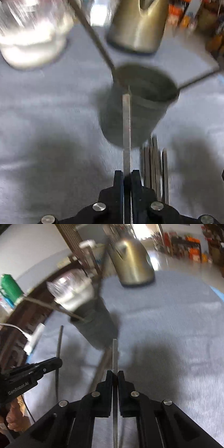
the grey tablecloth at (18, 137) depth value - 8.1 inches.
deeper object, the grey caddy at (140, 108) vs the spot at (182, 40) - The spot at (182, 40).
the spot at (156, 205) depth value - 2.8 inches.
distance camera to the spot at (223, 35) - 88.9 inches.
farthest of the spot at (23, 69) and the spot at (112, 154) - The spot at (23, 69).
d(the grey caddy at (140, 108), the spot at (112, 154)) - 3.7 inches.
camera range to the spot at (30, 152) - 7.7 inches.
